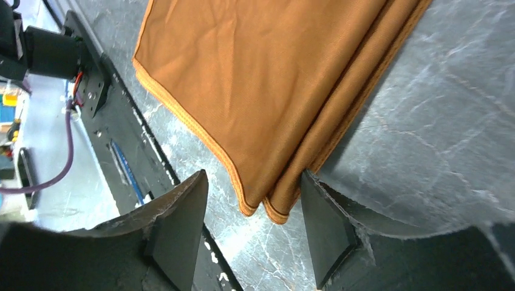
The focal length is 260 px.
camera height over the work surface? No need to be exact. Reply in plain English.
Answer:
The camera is 6 in above the work surface.
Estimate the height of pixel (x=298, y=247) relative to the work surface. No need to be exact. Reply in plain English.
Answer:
Pixel (x=298, y=247) is 0 in above the work surface.
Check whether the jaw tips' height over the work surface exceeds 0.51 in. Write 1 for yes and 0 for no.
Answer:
1
